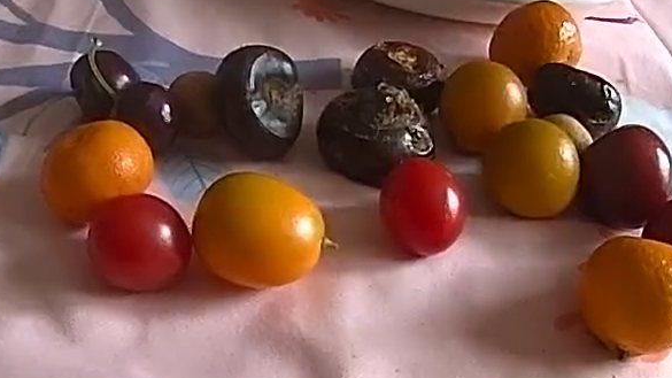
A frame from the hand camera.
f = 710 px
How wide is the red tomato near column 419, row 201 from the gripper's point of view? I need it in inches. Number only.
1.1
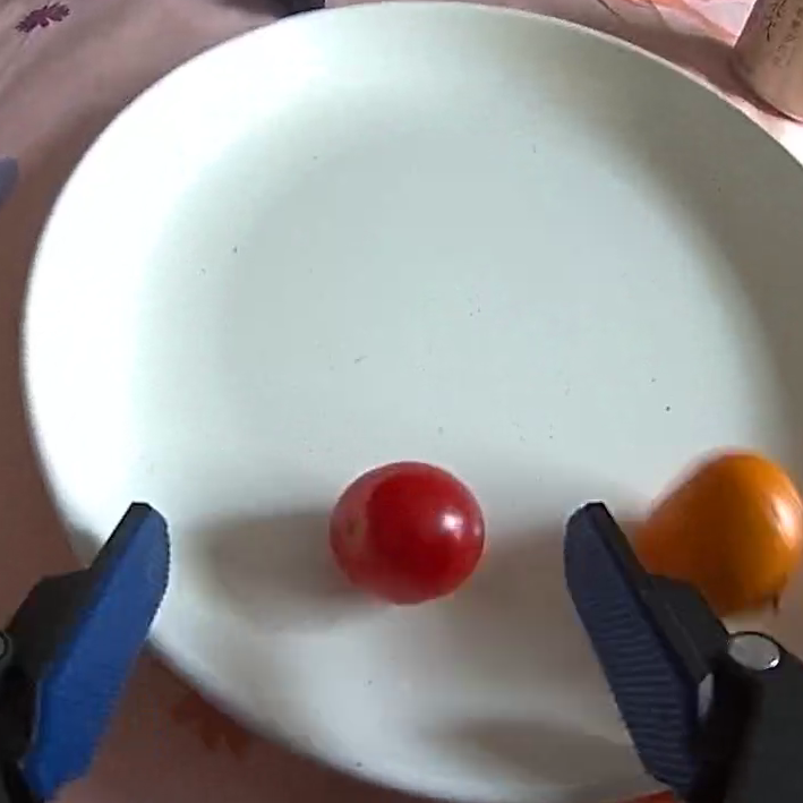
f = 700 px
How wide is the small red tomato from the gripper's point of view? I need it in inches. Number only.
1.2
